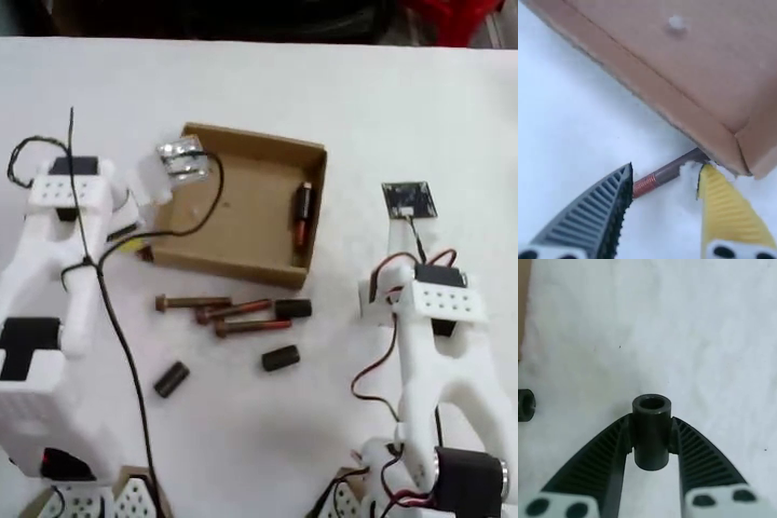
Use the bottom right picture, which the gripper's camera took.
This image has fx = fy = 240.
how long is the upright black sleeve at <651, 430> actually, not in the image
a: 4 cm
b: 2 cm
a
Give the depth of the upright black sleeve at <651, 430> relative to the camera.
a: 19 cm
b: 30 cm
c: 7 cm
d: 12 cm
d
